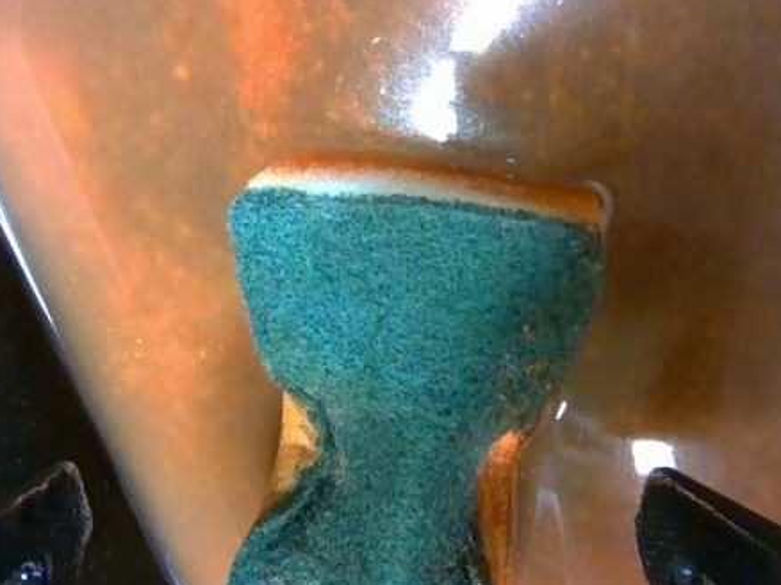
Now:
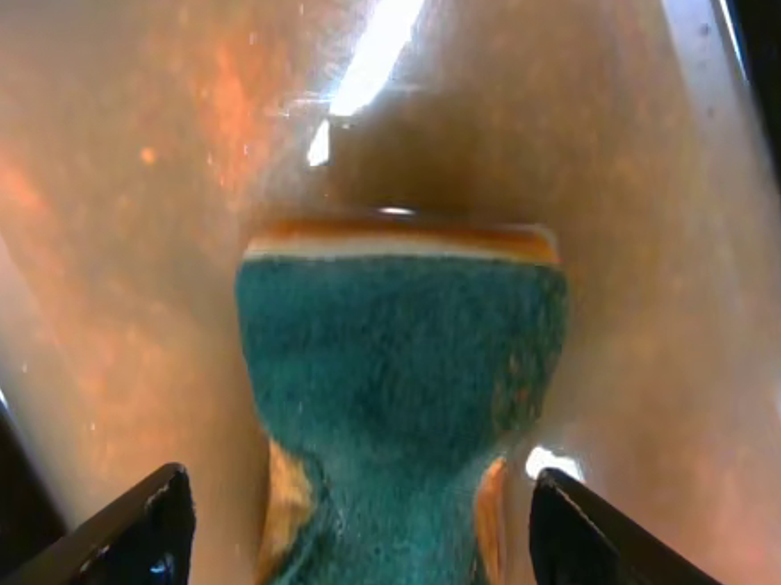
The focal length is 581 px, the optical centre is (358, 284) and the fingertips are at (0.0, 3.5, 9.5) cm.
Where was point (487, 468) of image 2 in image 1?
[496, 440]
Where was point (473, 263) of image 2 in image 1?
[491, 213]
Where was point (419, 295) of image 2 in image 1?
[424, 243]
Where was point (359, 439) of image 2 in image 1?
[355, 391]
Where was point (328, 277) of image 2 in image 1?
[327, 214]
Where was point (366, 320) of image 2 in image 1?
[363, 264]
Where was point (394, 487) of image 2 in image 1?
[387, 447]
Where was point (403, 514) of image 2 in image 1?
[393, 476]
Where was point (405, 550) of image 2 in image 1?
[392, 513]
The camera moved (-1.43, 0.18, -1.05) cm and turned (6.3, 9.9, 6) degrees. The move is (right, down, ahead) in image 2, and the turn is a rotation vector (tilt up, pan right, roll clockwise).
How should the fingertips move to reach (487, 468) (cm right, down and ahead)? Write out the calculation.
In image 1: (496, 440)
Lens distortion: small
Without the rotation = (496, 440) rotated by (-6.3, -9.9, -6) degrees = (415, 495)
Shift in x = 415 − 487 = -72 px
Pixels from centre = 415 − 358 = 57 px
Depth = (focal length × move right − pixels from centre × move ahead) ÷ shift = (581 × (-1.43) − 57 × (-1.05)) ÷ (-72) = (-830.83 − (-59.85)) ÷ (-72) = -770.98 ÷ (-72) = 10.7 cm
Right of the camera = (x − centre x) × depth ÷ focal length = (487 − 358) × 10.7 ÷ 581 = 2.4 cm
Down from the camera = (y − centre y) × depth ÷ focal length = (468 − 284) × 10.7 ÷ 581 = 3.4 cm
Offset = (right, down, depth) − fingertips = (2.4, 3.4, 10.7) − (0.0, 3.5, 9.5) = (2.4, -0.1, 1.2) cm
Between the fingers? maybe
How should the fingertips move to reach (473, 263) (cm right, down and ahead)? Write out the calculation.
In image 1: (491, 213)
Lens distortion: small
Without the rotation = (491, 213) rotated by (-6.3, -9.9, -6) degrees = (383, 270)
Shift in x = 383 − 473 = -90 px
Pixels from centre = 383 − 358 = 25 px
Depth = (focal length × move right − pixels from centre × move ahead) ÷ shift = (581 × (-1.43) − 25 × (-1.05)) ÷ (-90) = (-830.83 − (-26.25)) ÷ (-90) = -804.58 ÷ (-90) = 8.9 cm
Right of the camera = (x − centre x) × depth ÷ focal length = (473 − 358) × 8.9 ÷ 581 = 1.8 cm
Down from the camera = (y − centre y) × depth ÷ focal length = (263 − 284) × 8.9 ÷ 581 = -0.3 cm
Offset = (right, down, depth) − fingertips = (1.8, -0.3, 8.9) − (0.0, 3.5, 9.5) = (1.8, -3.8, -0.6) cm
Between the fingers? no
